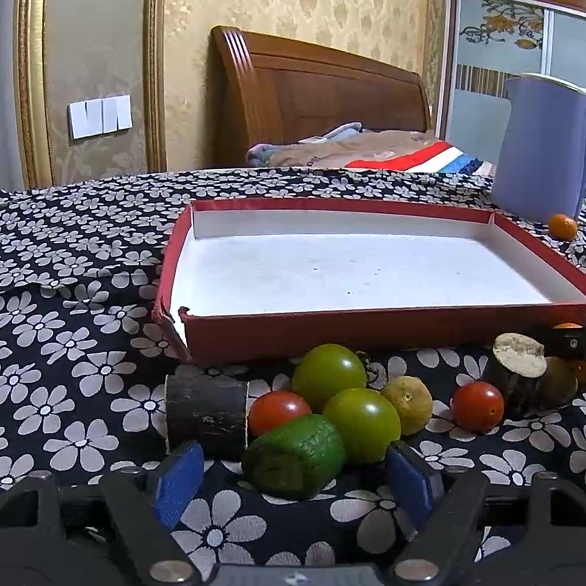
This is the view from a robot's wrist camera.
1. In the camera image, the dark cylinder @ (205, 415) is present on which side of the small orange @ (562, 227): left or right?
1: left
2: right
1
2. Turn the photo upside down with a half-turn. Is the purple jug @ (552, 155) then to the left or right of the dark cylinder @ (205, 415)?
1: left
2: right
1
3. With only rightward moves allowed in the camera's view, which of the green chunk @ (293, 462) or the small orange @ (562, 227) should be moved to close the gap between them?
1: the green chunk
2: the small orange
1
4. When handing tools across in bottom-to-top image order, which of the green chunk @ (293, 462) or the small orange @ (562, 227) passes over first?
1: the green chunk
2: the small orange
1
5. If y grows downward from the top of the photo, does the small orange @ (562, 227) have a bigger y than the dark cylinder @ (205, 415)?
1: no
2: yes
1
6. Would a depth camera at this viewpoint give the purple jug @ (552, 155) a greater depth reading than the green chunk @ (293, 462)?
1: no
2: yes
2
